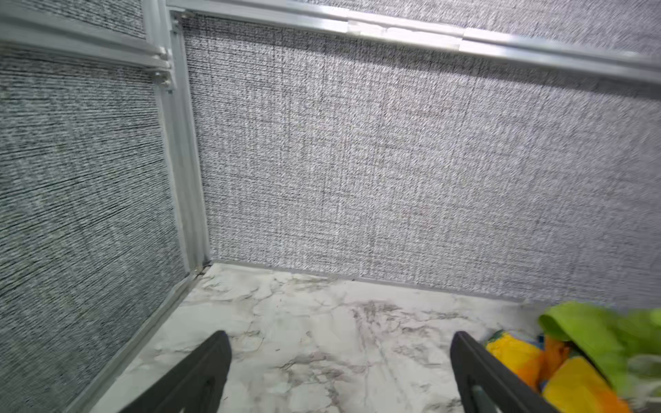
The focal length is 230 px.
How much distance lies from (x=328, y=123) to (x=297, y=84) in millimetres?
92

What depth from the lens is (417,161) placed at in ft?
1.624

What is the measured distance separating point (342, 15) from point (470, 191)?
0.405 meters

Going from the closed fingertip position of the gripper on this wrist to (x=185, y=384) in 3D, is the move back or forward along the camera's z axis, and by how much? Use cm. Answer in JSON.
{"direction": "back", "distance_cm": 2.4}

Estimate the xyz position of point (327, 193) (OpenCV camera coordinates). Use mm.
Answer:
(-23, -36, 533)

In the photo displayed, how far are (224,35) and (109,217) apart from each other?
357mm

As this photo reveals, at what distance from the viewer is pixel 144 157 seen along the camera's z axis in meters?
0.413

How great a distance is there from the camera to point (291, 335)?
0.406m

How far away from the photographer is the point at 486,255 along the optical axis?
0.557 m

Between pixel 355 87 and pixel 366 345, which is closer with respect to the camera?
pixel 366 345

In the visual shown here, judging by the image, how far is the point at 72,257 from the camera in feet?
1.053

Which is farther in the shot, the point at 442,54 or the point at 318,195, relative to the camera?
the point at 318,195

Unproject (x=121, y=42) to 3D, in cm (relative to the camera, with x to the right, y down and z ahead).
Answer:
(-30.5, -22.1, 32.5)

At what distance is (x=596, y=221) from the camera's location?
0.510 metres

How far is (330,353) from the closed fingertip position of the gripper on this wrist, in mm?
338

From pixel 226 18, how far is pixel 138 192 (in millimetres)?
324

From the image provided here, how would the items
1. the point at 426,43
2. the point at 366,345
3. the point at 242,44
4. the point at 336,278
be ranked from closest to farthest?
the point at 426,43 < the point at 366,345 < the point at 242,44 < the point at 336,278

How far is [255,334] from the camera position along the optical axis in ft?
1.317

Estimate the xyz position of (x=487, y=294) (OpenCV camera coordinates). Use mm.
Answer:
(378, 198, 583)

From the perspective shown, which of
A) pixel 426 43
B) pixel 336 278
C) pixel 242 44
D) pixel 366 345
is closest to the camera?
pixel 426 43

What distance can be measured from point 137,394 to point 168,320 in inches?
4.47

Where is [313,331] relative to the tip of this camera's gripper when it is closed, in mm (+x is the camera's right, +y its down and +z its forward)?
(-42, 155, 324)

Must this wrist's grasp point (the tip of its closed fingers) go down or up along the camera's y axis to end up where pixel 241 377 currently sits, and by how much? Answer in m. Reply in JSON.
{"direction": "down", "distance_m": 0.180}

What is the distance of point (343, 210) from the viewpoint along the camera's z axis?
544 mm

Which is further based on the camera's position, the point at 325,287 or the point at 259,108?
the point at 325,287

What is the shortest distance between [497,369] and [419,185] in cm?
47.7

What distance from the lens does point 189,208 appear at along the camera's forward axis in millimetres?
524
